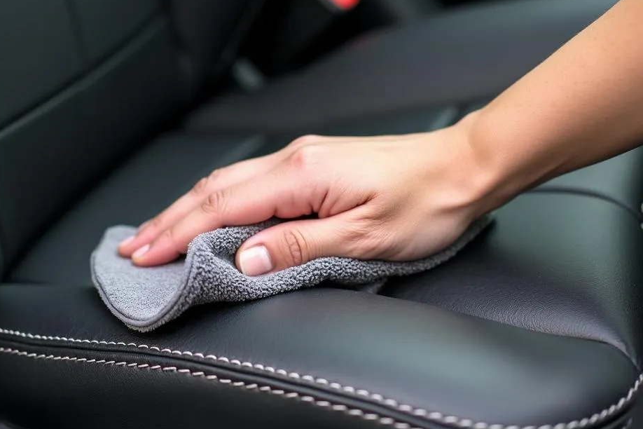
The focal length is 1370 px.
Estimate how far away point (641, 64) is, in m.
0.538
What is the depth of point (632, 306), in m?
0.571
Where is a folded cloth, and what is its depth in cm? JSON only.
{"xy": [225, 280], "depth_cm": 54.3}
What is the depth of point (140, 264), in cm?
60.8
